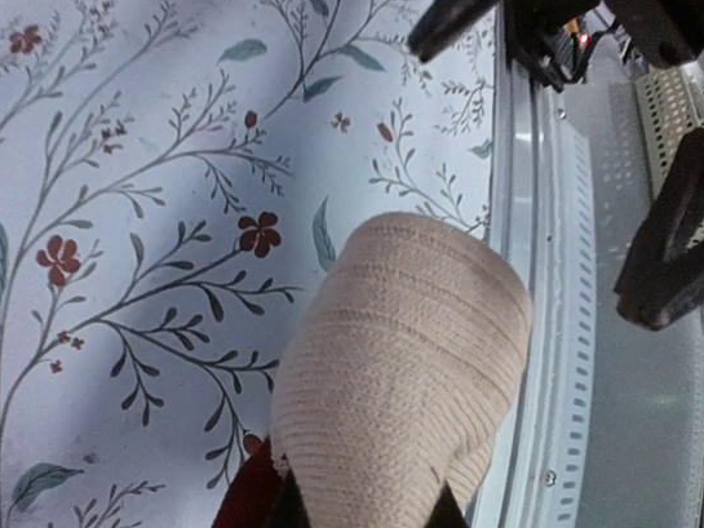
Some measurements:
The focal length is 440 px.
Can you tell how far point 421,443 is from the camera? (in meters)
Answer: 0.073 meters
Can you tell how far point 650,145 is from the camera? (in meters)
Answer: 0.464 meters
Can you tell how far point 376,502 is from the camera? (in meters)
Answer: 0.064 meters
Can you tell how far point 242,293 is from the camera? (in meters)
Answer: 0.154 meters
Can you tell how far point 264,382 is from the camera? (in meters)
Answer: 0.152 meters
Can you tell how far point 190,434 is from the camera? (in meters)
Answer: 0.133 meters
